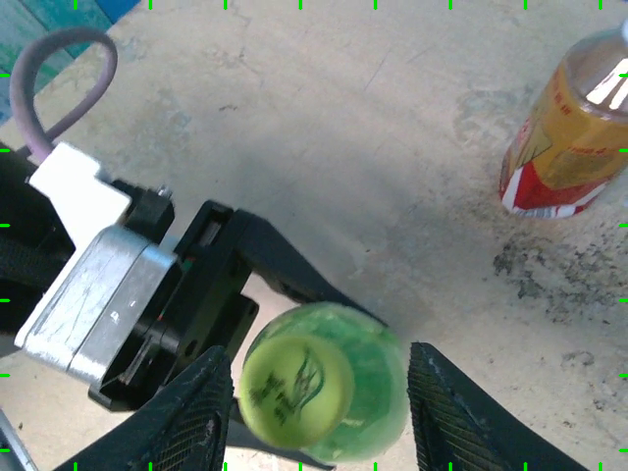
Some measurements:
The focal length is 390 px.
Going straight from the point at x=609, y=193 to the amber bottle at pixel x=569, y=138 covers 14.0 centimeters.
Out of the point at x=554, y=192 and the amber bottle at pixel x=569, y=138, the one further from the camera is the point at x=554, y=192.
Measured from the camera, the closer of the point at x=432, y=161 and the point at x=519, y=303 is the point at x=519, y=303.
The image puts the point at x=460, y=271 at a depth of 32.5 centimeters.
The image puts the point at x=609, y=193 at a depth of 32.6 centimeters.
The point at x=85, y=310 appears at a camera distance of 11.9 centimeters.
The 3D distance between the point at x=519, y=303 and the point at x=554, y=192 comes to 9.1 centimeters.
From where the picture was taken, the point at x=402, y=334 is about 31.4 centimeters away.
